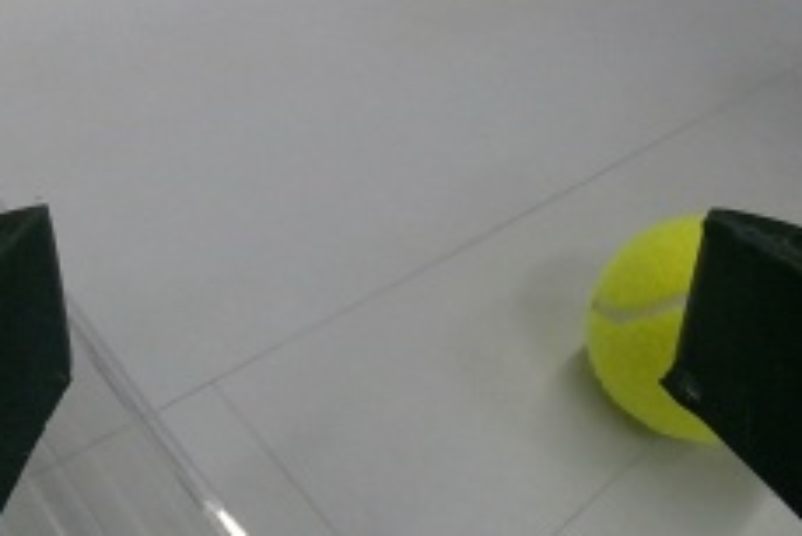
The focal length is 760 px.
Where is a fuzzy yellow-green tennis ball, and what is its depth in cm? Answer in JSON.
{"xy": [639, 306], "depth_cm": 20.7}
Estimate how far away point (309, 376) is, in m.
0.226
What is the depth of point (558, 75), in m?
0.371
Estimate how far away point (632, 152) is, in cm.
33.9
